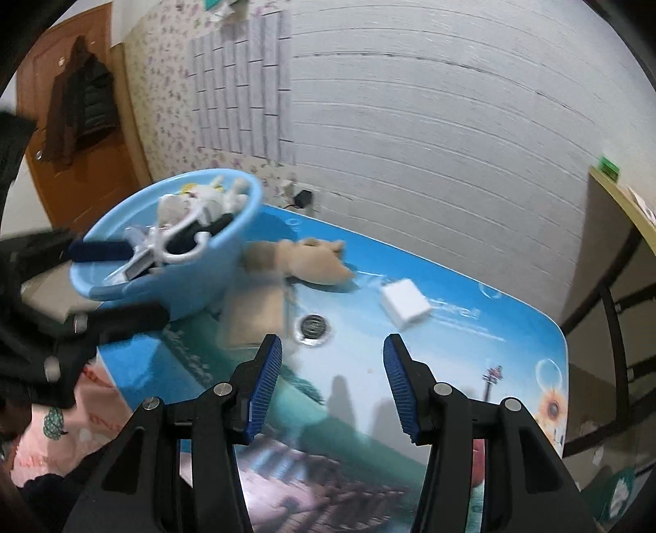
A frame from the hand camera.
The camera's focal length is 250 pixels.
3D dist the surface at (x=380, y=94) to the surface at (x=465, y=346) (cm): 61.4
3D dist the surface at (x=399, y=359) to the surface at (x=440, y=313) (cm): 19.8
3D dist the surface at (x=446, y=269) to the surface at (x=265, y=141) (cm): 80.8
depth of the surface at (x=380, y=94) (cm): 51.0
farther object (the surface at (x=265, y=141) | the surface at (x=446, y=269)): surface at (x=265, y=141)
depth reading for the surface at (x=399, y=359) (cm): 9.7
the surface at (x=465, y=346) observed depth (cm): 23.6
distance from camera to the surface at (x=440, y=313) (cm): 26.8
